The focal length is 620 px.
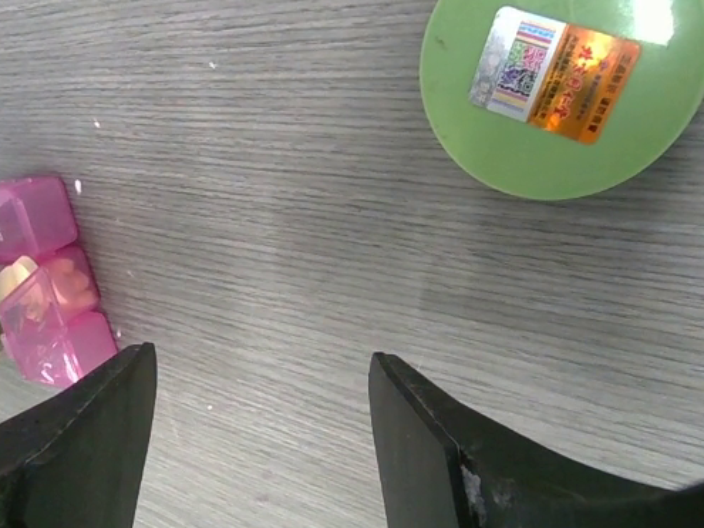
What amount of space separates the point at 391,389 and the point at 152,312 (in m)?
0.134

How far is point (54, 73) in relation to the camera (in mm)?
201

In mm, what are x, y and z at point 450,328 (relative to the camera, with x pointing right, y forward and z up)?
(25, 168, -17)

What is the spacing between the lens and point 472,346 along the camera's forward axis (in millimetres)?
167

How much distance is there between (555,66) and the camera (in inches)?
4.58

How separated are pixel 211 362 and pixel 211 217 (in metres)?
0.058

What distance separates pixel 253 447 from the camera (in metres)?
0.227

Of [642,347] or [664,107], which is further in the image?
[642,347]

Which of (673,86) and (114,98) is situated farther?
(114,98)

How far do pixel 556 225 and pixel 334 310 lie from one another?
0.223 feet

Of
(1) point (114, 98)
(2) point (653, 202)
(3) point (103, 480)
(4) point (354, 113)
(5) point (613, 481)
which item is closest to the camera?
(5) point (613, 481)

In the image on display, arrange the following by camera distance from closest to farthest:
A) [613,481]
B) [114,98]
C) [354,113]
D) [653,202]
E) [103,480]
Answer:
[613,481] < [103,480] < [653,202] < [354,113] < [114,98]

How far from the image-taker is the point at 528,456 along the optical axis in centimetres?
8.5

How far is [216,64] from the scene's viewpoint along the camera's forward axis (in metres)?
0.170

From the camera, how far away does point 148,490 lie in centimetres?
27.8

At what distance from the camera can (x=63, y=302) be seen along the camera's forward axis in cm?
22.0

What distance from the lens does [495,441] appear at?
91 mm

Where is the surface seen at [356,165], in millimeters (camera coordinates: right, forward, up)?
(0, 163, 25)

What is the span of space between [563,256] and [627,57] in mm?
49

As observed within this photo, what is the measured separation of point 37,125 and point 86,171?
27 millimetres

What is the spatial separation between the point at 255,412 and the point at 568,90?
0.152 m

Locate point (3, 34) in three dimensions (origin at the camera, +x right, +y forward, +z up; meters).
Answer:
(-0.123, 0.205, 0.081)
